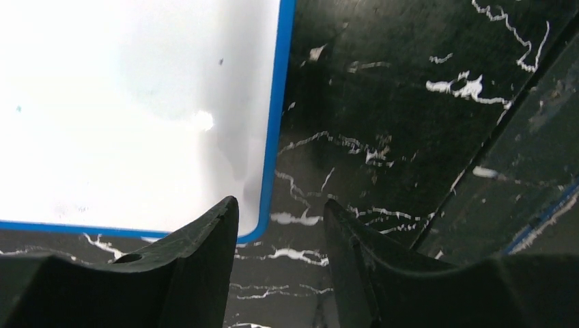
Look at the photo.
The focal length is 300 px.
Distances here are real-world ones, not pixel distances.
Euclidean pixel (126, 31)–pixel (145, 233) - 11.9 centimetres.
pixel (424, 133) to pixel (305, 131) dist - 6.0 centimetres.
straight-line distance pixel (481, 229) to pixel (239, 26) - 18.9 centimetres.
pixel (145, 233) depth estimate - 18.2 centimetres.
pixel (424, 133) depth from viewpoint - 14.8 centimetres.
farther target (pixel (305, 131), pixel (481, 229)) - Pixel (481, 229).
measured depth of pixel (370, 231) - 9.8 centimetres.
range to pixel (126, 31) - 11.4 centimetres.
